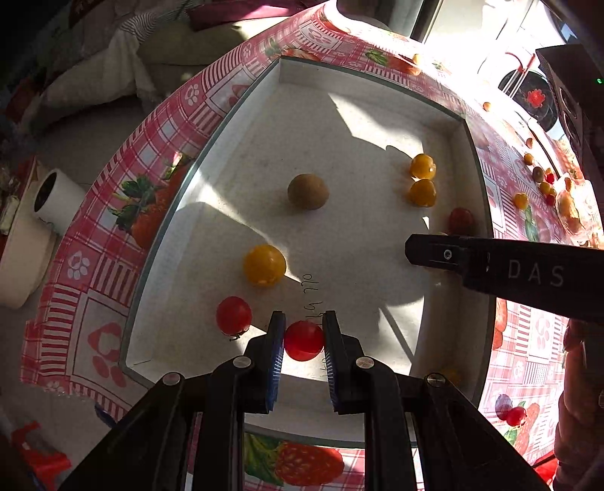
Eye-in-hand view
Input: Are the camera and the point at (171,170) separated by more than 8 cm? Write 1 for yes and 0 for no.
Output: 1
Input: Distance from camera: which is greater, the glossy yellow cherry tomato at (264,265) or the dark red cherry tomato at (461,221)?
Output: Farther: the dark red cherry tomato
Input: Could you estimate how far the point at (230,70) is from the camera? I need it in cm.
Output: About 16.3 cm.
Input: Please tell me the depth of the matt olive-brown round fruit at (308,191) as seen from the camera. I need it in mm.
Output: Looks like 135 mm.
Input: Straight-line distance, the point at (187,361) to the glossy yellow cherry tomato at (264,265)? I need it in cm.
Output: Estimated: 7.7 cm.
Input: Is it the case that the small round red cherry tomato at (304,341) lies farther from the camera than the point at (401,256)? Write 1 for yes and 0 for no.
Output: 0
